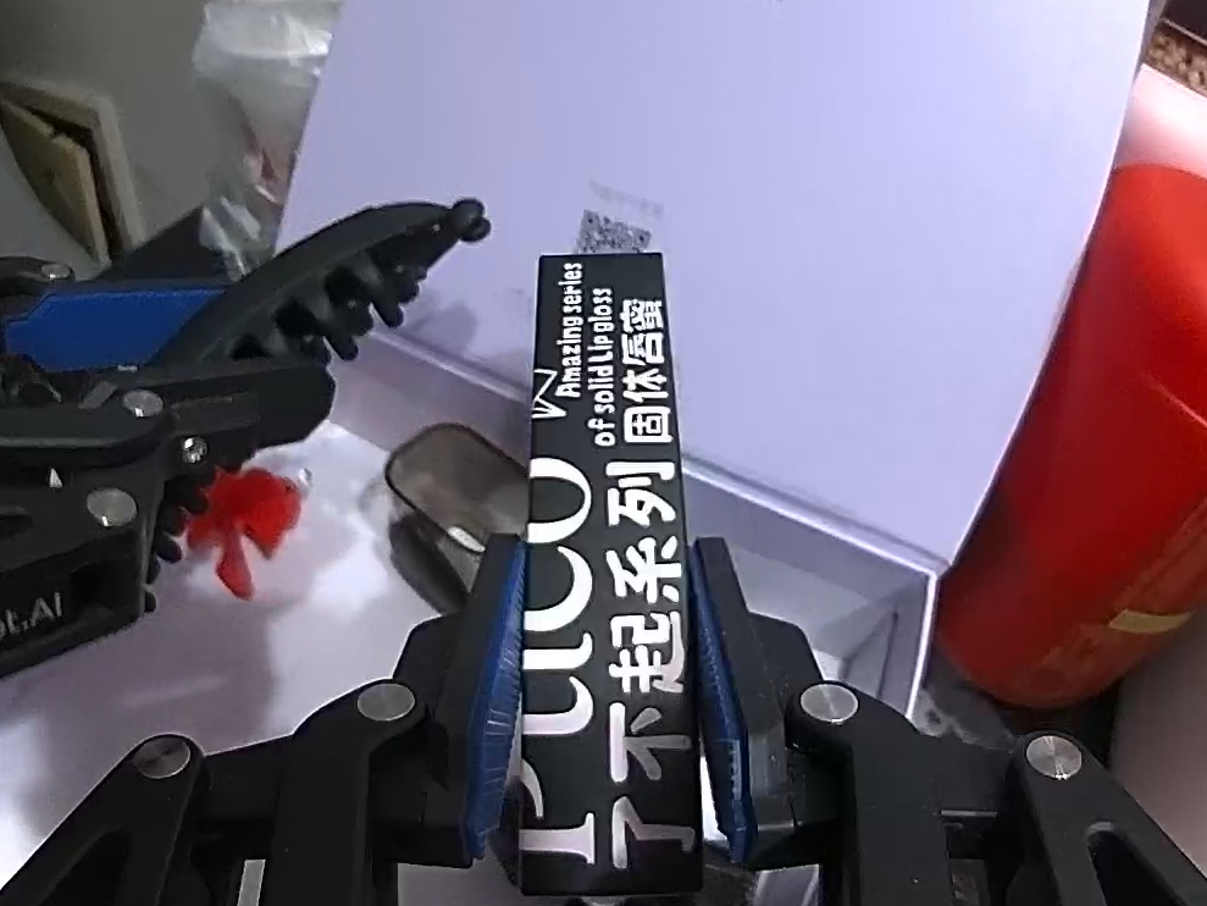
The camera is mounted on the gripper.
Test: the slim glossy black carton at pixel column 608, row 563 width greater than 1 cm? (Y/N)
Y
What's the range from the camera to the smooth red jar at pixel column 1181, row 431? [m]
roughly 0.129 m
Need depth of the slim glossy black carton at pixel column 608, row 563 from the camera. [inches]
roughly 4.4 in
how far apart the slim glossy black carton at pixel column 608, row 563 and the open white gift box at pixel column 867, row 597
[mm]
roughly 111 mm
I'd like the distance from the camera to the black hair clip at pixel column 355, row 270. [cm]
roughly 15.4 cm
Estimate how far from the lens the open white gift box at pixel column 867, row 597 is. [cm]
roughly 19.1 cm
